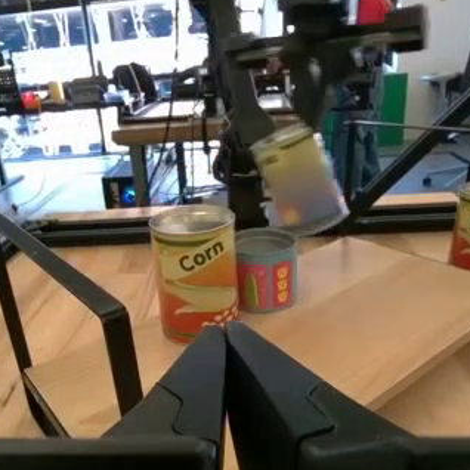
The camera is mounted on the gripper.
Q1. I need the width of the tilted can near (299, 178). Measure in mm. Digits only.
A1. 61

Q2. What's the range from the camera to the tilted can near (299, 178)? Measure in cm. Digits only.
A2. 46.5

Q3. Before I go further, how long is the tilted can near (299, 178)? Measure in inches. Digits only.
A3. 4.3

